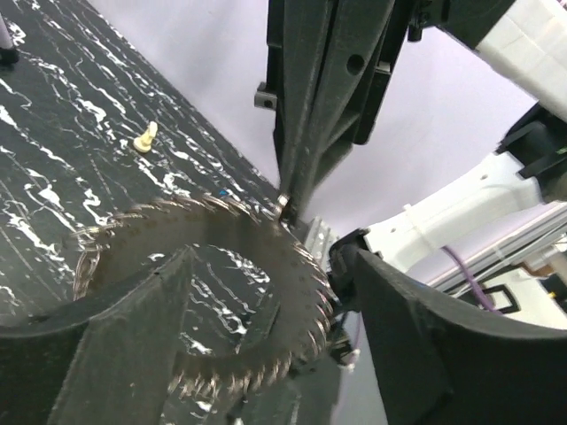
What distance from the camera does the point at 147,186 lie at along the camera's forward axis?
458mm

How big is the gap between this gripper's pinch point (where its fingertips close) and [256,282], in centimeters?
35.2

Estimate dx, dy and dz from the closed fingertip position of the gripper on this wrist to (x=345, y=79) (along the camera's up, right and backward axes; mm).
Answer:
(82, 34, -13)

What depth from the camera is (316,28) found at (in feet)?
0.523

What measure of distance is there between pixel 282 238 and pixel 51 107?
41.4 cm

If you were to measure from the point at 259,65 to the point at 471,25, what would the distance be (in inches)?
19.63

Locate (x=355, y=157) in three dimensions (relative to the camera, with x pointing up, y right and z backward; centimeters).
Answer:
(11.9, 16.0, -70.7)

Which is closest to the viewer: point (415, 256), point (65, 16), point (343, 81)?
point (343, 81)

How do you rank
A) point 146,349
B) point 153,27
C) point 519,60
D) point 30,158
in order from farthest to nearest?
point 153,27
point 30,158
point 519,60
point 146,349

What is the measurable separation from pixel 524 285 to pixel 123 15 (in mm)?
2587

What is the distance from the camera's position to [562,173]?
0.355m

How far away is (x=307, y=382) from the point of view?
1.433ft

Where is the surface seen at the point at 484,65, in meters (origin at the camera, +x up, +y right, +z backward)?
(0.258, 0.355, -0.588)

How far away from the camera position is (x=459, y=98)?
24.36 inches

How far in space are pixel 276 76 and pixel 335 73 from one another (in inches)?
2.47

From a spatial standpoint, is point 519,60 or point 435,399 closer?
point 435,399

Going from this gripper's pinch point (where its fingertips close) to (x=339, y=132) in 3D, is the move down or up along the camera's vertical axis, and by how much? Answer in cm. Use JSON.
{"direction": "up", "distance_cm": 6.2}

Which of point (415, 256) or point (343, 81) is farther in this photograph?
point (415, 256)

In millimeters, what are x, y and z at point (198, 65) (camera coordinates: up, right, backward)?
(308, -162, -708)

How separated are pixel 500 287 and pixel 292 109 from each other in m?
1.913

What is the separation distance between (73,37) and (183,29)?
0.213 meters

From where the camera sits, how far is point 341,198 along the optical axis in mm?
751

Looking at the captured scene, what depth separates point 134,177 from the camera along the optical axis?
0.451 meters

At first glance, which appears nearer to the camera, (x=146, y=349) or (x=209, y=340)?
(x=146, y=349)

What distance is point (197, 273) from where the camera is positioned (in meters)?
0.422

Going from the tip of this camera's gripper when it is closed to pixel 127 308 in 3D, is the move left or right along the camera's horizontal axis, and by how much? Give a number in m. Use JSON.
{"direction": "left", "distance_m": 0.034}

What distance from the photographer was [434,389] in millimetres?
70
